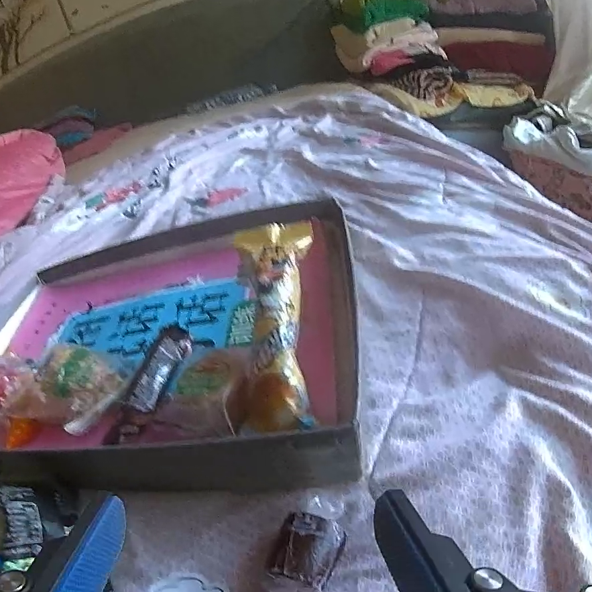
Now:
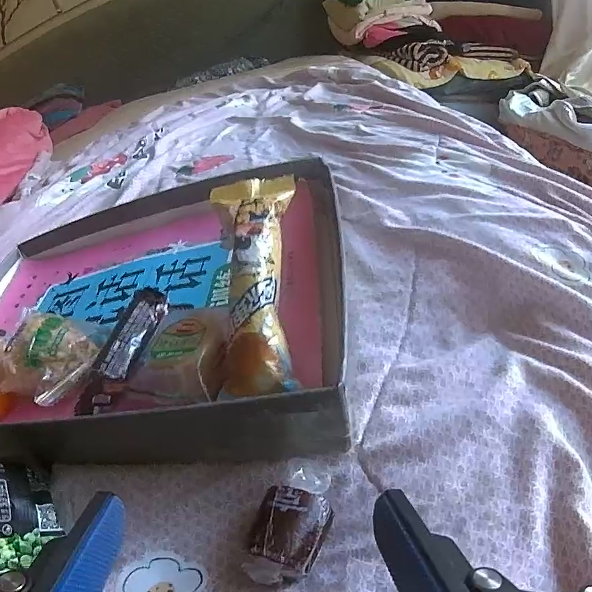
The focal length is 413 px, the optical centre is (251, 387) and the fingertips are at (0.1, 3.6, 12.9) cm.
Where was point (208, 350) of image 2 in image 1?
[232, 387]
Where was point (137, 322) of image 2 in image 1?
[163, 358]
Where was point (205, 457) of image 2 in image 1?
[228, 486]
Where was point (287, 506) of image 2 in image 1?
[305, 531]
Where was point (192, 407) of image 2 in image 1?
[218, 441]
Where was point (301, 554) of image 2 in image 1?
[317, 573]
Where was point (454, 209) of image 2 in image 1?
[460, 249]
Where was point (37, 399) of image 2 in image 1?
[66, 427]
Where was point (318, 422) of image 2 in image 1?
[334, 456]
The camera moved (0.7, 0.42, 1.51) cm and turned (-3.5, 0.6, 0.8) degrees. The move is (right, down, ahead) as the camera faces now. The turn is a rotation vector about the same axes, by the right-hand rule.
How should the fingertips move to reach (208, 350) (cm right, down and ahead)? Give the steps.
In image 1: (232, 387)
Lens distortion: small
With the camera's turn undone = (232, 387) rotated by (3.5, -0.6, -0.8) degrees = (227, 362)
Parallax in x = 227 - 208 = 19 px
Pixels from centre = 227 - 251 = -24 px
Depth = (focal length × move right - pixels from centre × move ahead) / parallax = (413 × 0.7 - (-24) × 1.51) / 19 = (289.1 - (-36.24)) / 19 = 325.34 / 19 = 17.1 cm
Right of the camera = (x - centre x) × depth / focal length = (208 - 251) × 17.1 / 413 = -1.8 cm
Down from the camera = (y - centre y) × depth / focal length = (350 - 387) × 17.1 / 413 = -1.5 cm
From the fingertips = (right, down, depth) - fingertips = (-1.8, -1.5, 17.1) - (0.1, 3.6, 12.9) = (-1.9, -5.1, 4.2) cm
Would closing now pinch that exact spot? no
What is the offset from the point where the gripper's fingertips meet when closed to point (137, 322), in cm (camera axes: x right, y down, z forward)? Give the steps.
In image 1: (163, 358)
Lens distortion: too large to triangulate
Estimated depth ≈ 19.1 cm
Right of the camera ≈ -5.5 cm
Down from the camera ≈ -3.1 cm
From the fingertips = (right, down, depth) - fingertips = (-5.5, -3.1, 19.1) - (0.1, 3.6, 12.9) = (-5.6, -6.7, 6.2) cm
Would closing now pinch that exact spot? no
